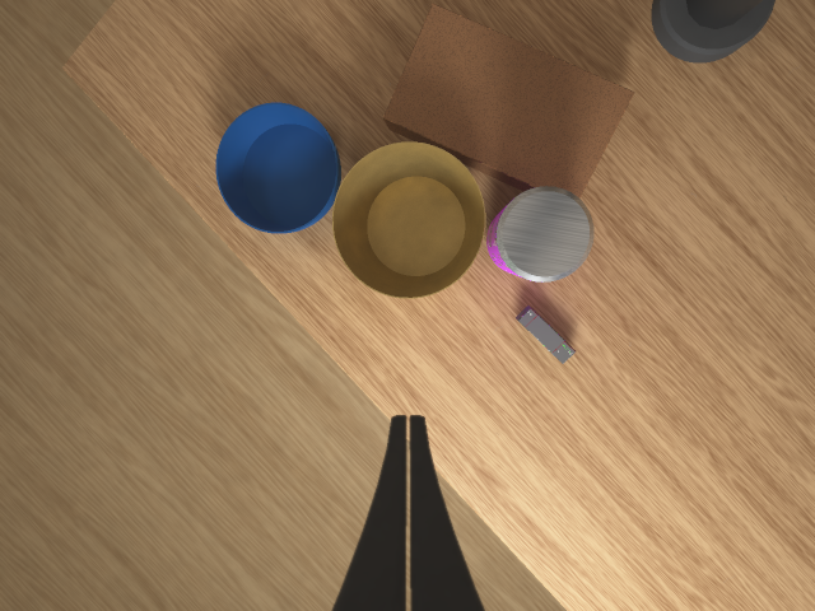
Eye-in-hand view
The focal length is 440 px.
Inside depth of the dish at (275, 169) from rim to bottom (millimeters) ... 34
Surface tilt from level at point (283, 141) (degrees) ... 0
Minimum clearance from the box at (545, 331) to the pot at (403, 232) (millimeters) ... 75
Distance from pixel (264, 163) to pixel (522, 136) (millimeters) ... 245
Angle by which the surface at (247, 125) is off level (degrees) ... 80
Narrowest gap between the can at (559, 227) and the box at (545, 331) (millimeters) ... 30
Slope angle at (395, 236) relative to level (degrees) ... 0
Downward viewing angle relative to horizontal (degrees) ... 81
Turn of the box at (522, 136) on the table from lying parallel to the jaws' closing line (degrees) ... 25
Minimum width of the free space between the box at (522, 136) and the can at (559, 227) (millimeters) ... 8
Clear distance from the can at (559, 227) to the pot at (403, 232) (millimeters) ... 6
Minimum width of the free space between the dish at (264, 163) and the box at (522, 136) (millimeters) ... 49
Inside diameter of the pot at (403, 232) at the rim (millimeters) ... 124
